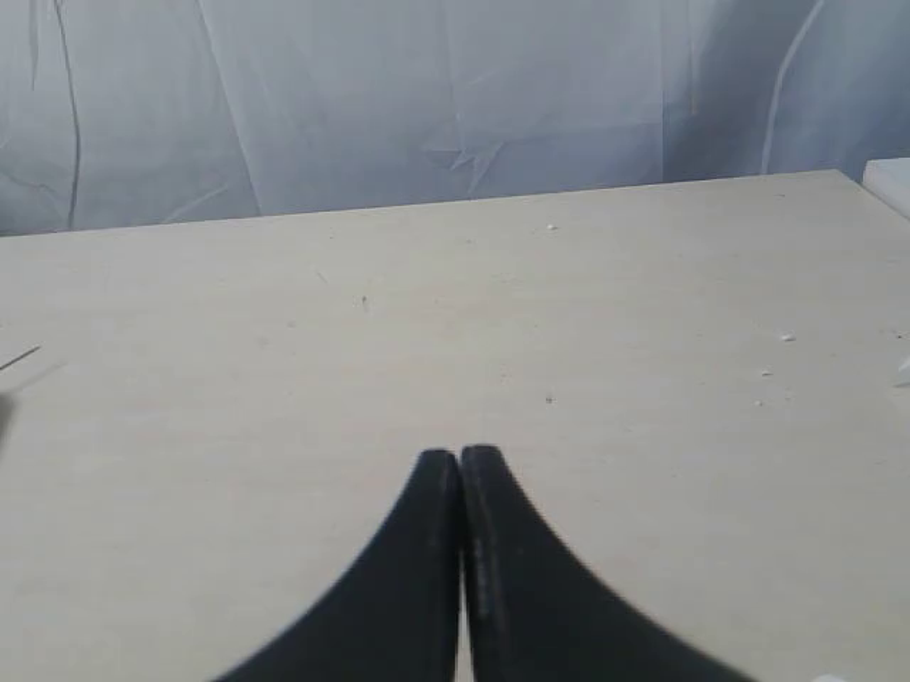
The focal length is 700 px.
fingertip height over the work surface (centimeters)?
approx. 17.8 centimeters
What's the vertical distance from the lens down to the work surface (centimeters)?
approx. 27.0 centimeters
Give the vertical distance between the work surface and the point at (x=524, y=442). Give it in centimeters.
approx. 0.0 centimeters
